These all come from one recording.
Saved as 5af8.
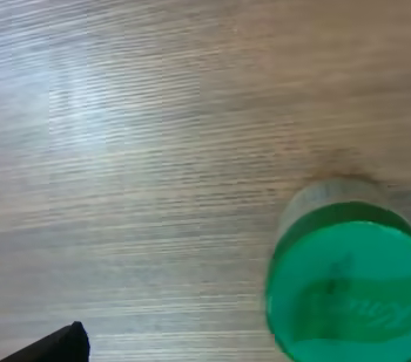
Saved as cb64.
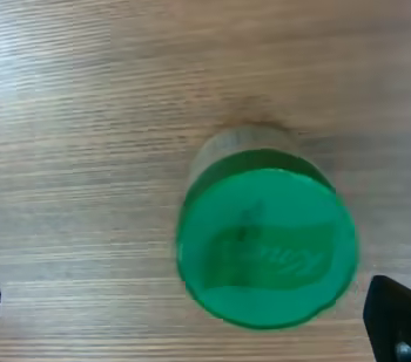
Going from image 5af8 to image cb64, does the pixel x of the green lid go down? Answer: Yes
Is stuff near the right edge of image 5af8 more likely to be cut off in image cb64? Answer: No
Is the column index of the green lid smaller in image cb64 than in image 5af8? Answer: Yes
